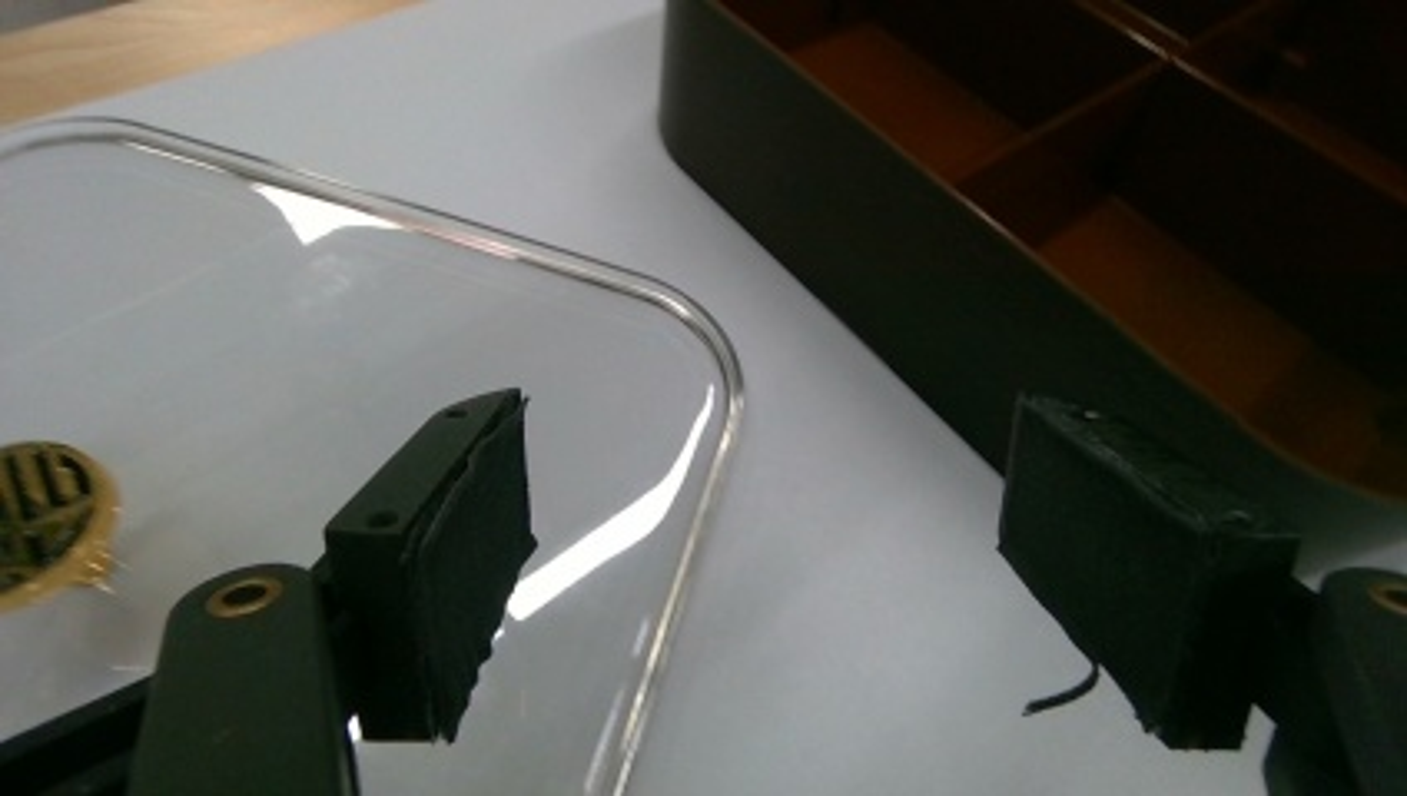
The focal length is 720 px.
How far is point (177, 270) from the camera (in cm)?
20.7
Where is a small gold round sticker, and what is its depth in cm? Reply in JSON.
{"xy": [51, 512], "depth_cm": 13.4}
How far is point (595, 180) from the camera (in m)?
0.243
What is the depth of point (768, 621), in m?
0.171
